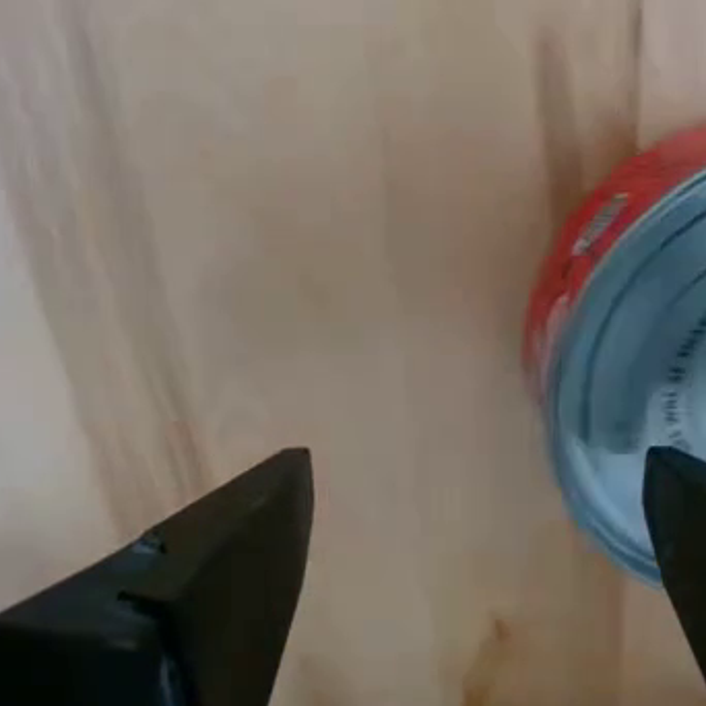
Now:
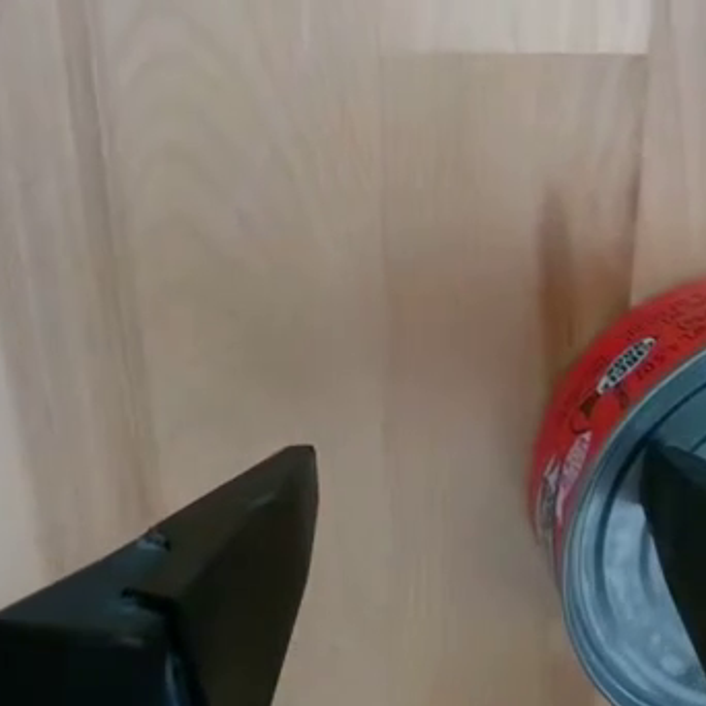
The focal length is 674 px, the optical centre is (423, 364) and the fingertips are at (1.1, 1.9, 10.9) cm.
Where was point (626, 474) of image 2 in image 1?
[604, 335]
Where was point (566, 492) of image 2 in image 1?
[547, 361]
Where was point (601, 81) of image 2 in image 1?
out of view
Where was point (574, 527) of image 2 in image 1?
[557, 395]
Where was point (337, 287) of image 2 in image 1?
[339, 181]
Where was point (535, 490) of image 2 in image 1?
[530, 358]
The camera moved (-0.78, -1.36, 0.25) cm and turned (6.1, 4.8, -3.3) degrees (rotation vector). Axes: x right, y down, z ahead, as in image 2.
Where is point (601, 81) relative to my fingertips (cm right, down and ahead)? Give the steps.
Match in image 1: out of view, so can't triangulate
Estimated depth: about 11.7 cm
Right of the camera = (x - centre x) * depth / focal length = (601 - 423) * 11.7 / 674 = 3.1 cm
Down from the camera = (y - centre y) * depth / focal length = (81 - 364) * 11.7 / 674 = -4.9 cm
From the fingertips = (right, down, depth) - fingertips = (3.1, -4.9, 11.7) - (1.1, 1.9, 10.9) = (2.0, -6.8, 0.8) cm
Would the fingertips close on that exact spot? no
